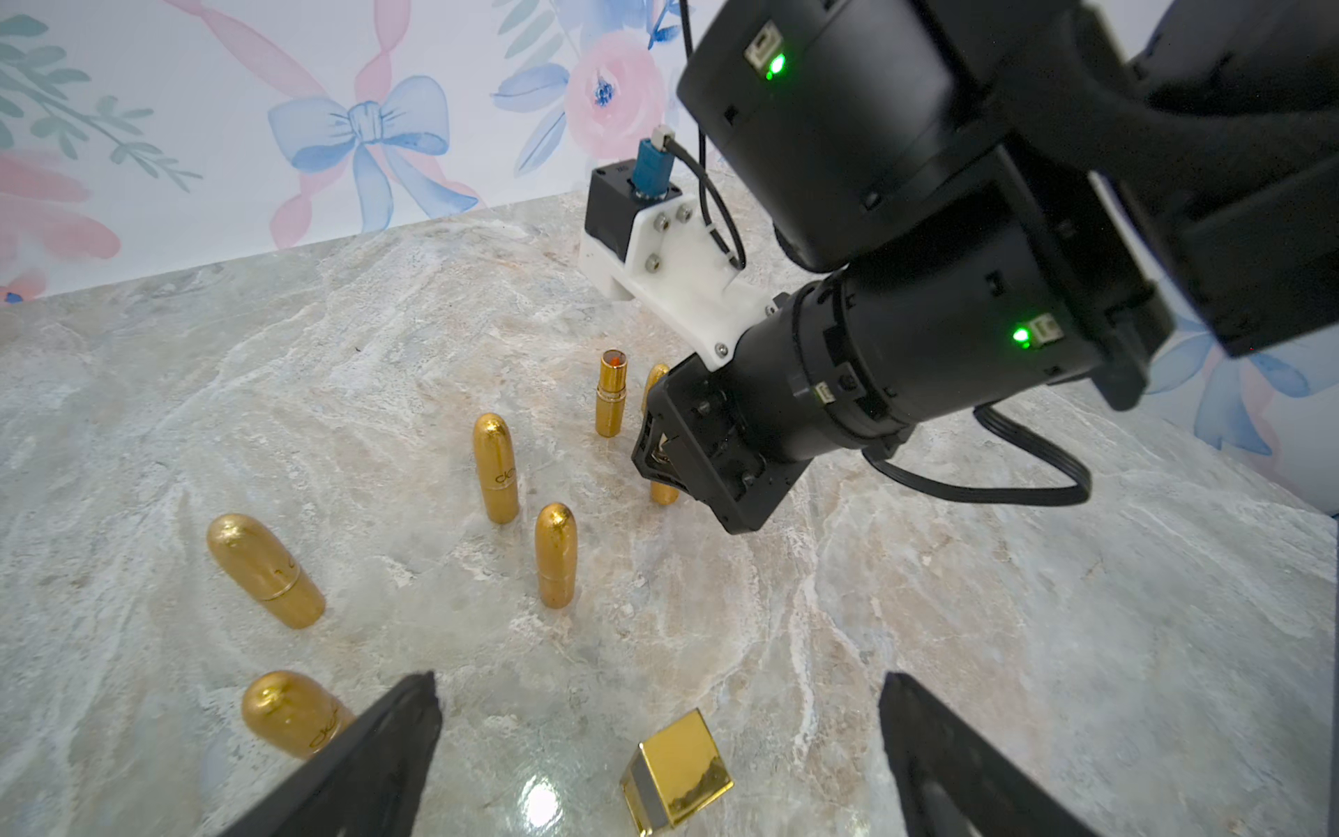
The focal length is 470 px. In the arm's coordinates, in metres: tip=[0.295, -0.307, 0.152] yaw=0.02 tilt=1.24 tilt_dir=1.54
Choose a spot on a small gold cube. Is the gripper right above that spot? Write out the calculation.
Small gold cube: at (678, 767)
Going straight down, the gripper lands at: (615, 805)
Offset right in the image ≈ 0.015 m
Offset up in the image ≈ 0.001 m
Image right, in the arm's axes = (cos(yaw), sin(yaw)) = (cos(0.02), sin(0.02)) = (1.000, 0.020)
Image up, in the arm's axes = (-sin(yaw), cos(yaw)) = (-0.020, 1.000)
Move = offset right × image right + offset up × image up = 0.015 × (1.000, 0.020) + 0.001 × (-0.020, 1.000) = (0.015, 0.001) m
Goal = tip + move = (0.295, -0.307) + (0.015, 0.001) = (0.310, -0.306) m
Distance to move = √(0.015² + 0.001²) = 0.015 m
Lined up (within 0.02 m)? 0.015 < 0.02, so yes
